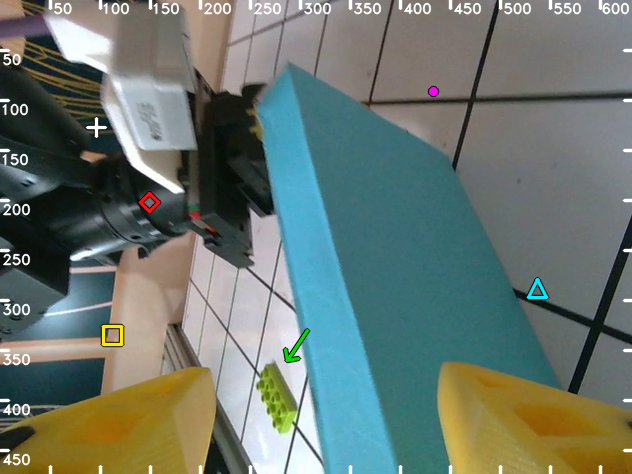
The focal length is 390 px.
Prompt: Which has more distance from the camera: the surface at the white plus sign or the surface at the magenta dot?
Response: the surface at the white plus sign

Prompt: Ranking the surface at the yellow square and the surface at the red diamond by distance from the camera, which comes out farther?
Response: the surface at the yellow square

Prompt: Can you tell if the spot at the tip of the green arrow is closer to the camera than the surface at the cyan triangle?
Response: no

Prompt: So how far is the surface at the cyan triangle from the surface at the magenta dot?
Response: about 5.7 in

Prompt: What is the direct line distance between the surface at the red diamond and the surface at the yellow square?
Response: about 26.2 in

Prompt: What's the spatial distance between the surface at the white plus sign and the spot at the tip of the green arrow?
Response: about 20.9 in

